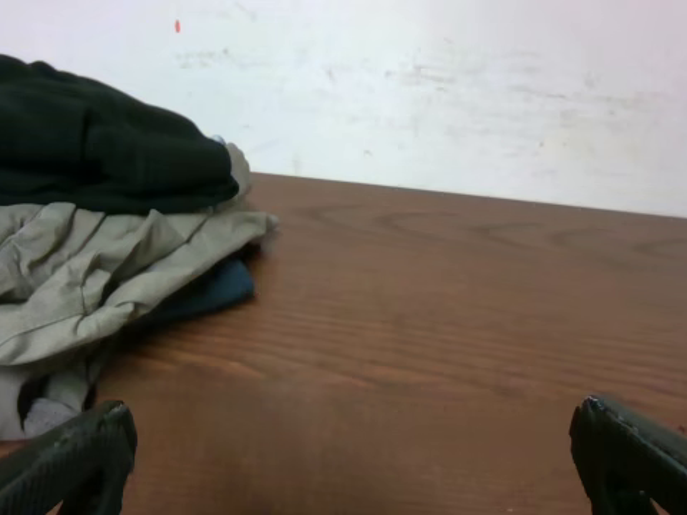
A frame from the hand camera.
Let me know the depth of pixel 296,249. 46.3 cm
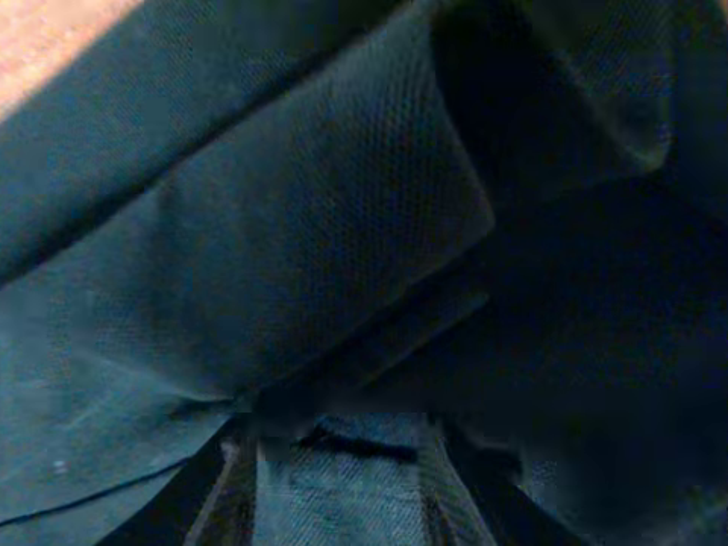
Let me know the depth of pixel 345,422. 11.7 cm
